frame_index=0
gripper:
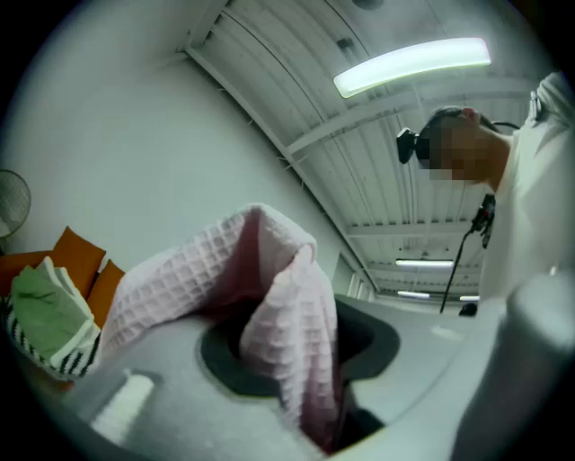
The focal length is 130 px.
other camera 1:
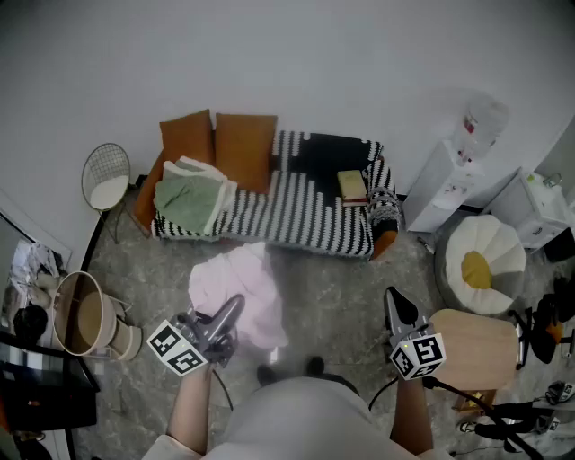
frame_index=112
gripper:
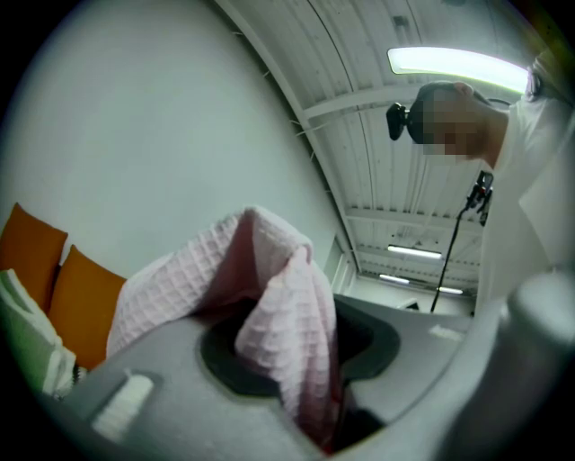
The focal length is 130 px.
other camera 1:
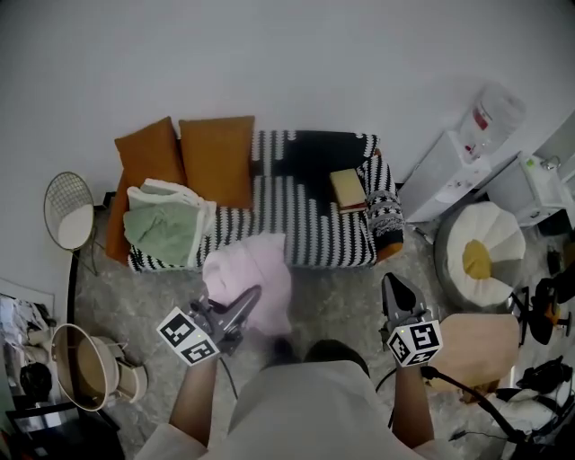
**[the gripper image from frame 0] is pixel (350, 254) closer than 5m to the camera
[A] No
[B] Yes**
B

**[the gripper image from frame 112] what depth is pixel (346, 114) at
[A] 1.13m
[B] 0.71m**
A

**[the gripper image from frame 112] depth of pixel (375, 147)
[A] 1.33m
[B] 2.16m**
A

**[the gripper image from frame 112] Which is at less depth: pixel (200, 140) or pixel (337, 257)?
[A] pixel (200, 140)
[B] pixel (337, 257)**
A

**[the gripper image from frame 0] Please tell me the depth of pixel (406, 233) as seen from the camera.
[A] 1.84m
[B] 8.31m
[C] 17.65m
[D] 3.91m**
A

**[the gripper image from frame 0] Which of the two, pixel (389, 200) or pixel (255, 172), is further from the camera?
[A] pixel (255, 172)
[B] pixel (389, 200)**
B

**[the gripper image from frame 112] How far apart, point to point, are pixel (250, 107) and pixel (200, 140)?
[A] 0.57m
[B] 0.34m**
A

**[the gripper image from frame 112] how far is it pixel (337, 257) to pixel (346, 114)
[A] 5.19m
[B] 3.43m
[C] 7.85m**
B

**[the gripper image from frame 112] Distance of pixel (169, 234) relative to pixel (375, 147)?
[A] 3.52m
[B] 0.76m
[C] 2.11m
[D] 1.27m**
C

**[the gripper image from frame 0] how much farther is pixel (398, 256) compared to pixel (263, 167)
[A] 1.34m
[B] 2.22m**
A

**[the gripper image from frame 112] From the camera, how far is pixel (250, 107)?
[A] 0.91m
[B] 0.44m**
A

